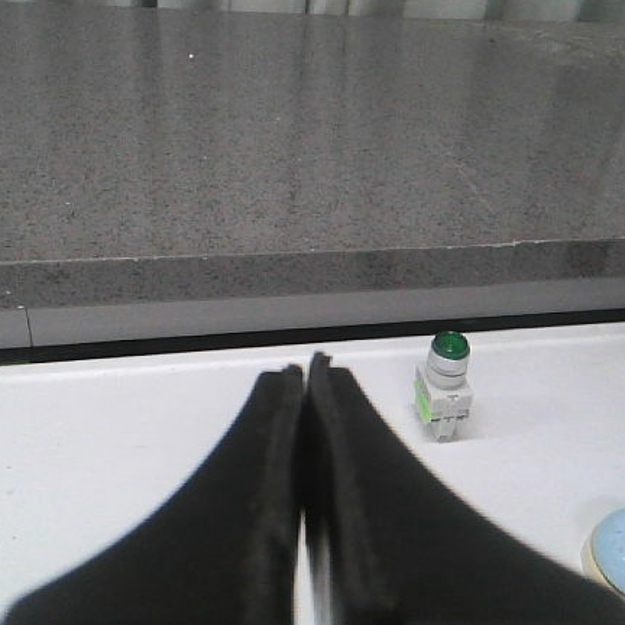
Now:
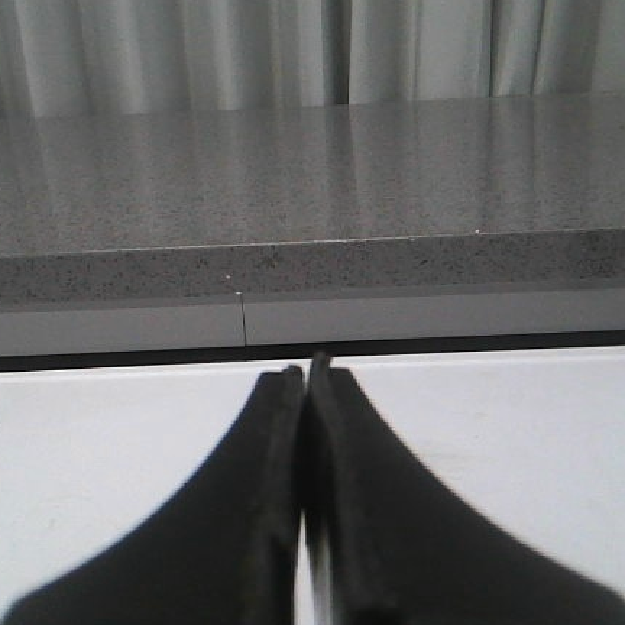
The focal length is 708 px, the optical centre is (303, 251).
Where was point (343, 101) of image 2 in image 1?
[152, 3]
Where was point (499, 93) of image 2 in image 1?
[316, 10]
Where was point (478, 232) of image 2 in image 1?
[268, 250]
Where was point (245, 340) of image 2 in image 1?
[30, 341]
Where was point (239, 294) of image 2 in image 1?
[21, 307]
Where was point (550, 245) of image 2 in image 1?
[333, 263]
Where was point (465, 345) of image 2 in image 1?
[253, 340]
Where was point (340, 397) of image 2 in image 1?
on the gripper
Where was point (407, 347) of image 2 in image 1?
[198, 344]
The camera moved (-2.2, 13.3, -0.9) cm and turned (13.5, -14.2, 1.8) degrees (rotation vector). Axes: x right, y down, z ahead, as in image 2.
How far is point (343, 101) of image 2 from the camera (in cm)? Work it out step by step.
Match in image 1: (152, 3)
Lens distortion: small
With the camera's turn undone = (152, 3) rotated by (-13.5, 14.2, -1.8) degrees = (329, 185)
Parallax in y = 185 - 101 = 84 px
Pixels from centre = 185 - 251 = -66 px
Depth = (focal length × move down - pixels from centre × move ahead) / parallax = (708 × 13.3 - (-66) × (-0.9)) / 84 = (9416.4 - 59.4) / 84 = 9357 / 84 = 111.4 cm
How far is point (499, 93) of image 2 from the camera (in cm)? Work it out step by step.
Match in image 1: (316, 10)
Lens distortion: small
With the camera's turn undone = (316, 10) rotated by (-13.5, 14.2, -1.8) degrees = (487, 178)
Parallax in y = 178 - 93 = 85 px
Pixels from centre = 178 - 251 = -73 px
Depth = (focal length × move down - pixels from centre × move ahead) / parallax = (708 × 13.3 - (-73) × (-0.9)) / 85 = (9416.4 - 65.7) / 85 = 9350.7 / 85 = 110.0 cm
